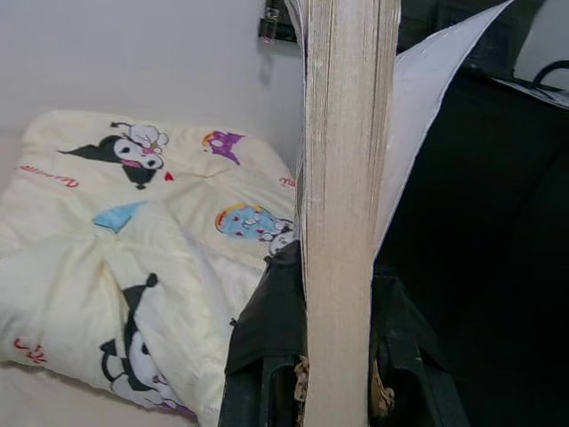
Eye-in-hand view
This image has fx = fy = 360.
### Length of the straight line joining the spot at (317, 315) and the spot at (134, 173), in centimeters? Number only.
77

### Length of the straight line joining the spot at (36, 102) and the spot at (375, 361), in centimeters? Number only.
105

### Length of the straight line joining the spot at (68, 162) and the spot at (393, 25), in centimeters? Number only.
81

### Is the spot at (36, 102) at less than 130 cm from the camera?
Yes.

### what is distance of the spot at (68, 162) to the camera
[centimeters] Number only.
74

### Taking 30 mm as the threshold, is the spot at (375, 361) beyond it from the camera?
Yes.

